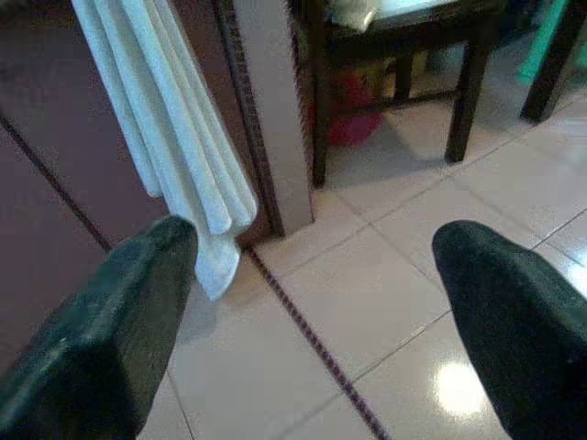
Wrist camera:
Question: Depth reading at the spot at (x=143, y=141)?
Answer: 54.6 cm

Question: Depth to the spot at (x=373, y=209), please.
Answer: 100.3 cm

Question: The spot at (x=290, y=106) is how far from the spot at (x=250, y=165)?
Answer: 16.0 cm

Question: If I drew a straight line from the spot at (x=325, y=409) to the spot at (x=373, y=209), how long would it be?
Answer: 51.2 cm

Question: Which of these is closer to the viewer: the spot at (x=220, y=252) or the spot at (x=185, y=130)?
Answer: the spot at (x=185, y=130)

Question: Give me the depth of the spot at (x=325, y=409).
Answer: 71.7 cm

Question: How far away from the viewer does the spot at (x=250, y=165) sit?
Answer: 81.8 cm

